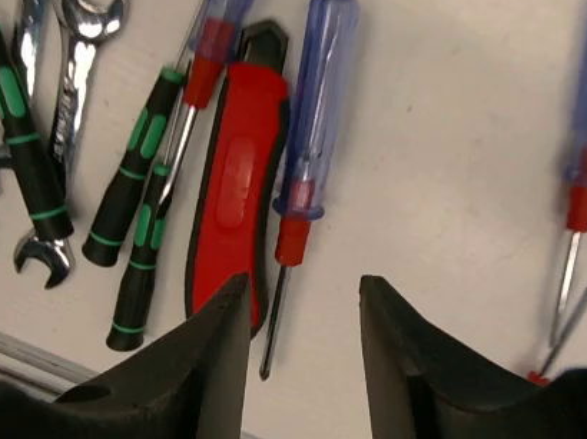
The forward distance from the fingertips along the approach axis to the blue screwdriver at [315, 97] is 0.10 metres.
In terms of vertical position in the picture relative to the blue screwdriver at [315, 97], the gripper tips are further down.
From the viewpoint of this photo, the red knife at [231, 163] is 0.24 metres away.
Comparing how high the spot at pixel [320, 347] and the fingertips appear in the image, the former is lower.
